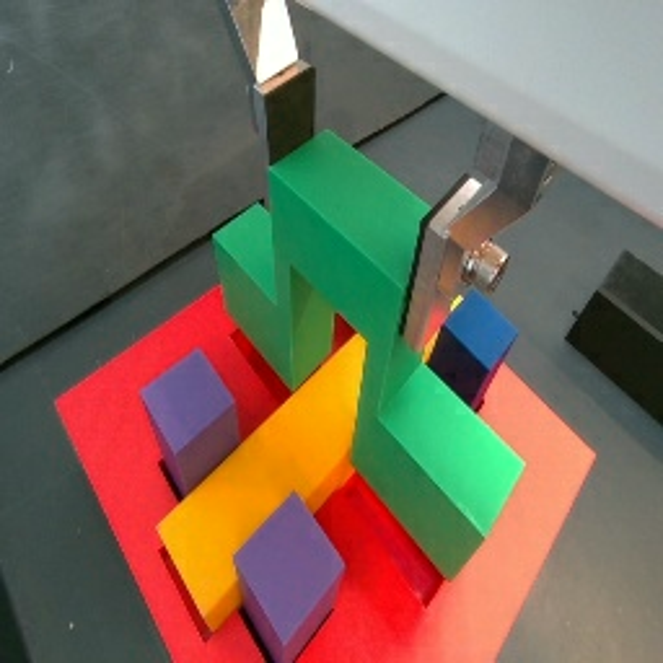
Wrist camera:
camera to the spot at pixel <539, 257> distance pls
Tell me briefly.
Answer:
415 mm.
What's the spatial distance between the spot at pixel <78, 325> and the spot at pixel <539, 257>? Tell me briefly.
Answer:
433 mm or so.
Can you estimate how far the spot at pixel <407, 457> is from the spot at pixel <125, 185>? Tell me briefly.
Answer:
They're about 294 mm apart.
